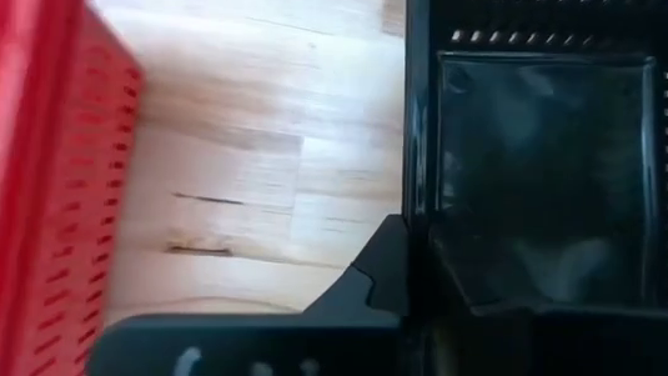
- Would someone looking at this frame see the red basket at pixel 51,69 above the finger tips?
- yes
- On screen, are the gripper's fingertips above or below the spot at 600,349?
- above
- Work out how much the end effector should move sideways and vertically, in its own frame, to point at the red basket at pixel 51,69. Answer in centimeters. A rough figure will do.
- left by 9 cm and up by 4 cm
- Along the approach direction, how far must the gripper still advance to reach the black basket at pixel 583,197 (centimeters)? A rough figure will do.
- 5 cm
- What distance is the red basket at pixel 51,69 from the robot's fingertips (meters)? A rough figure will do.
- 0.10 m
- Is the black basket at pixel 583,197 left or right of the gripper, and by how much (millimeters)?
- right by 74 mm
